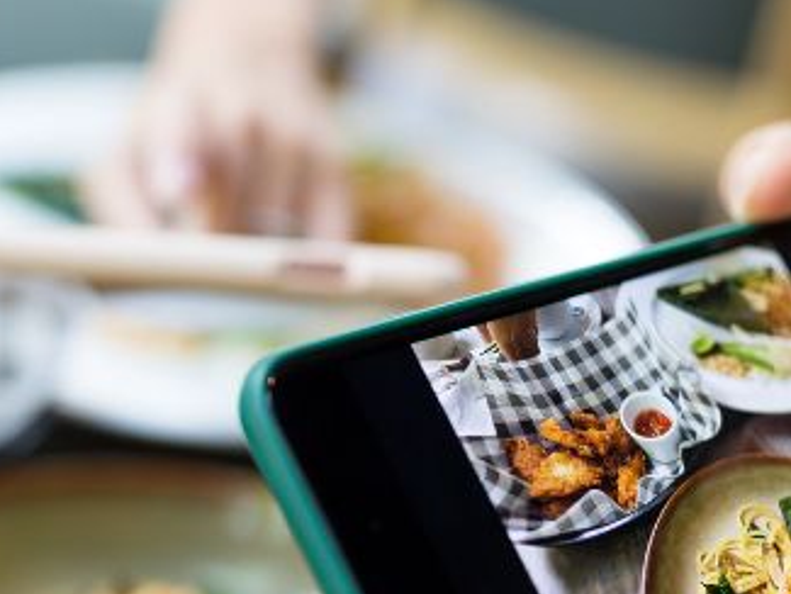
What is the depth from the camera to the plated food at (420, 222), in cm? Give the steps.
Opposite edges: (351, 188), (505, 261)
True span across the view ≈ 5.0 cm
Apparent span = sqrt((505 - 351)^2 + (261 - 188)^2) = 170 px
Focal length ≈ 2600 px
Distance = focal length * true span / apparent span = 2600 * 5.0 / 170 = 76.5 cm
